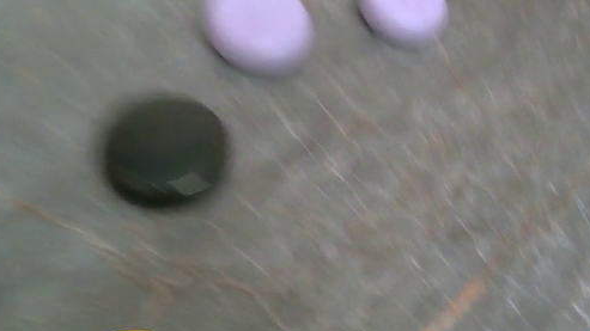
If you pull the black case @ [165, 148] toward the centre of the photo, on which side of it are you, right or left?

Right

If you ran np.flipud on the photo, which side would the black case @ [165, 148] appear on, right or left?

Left

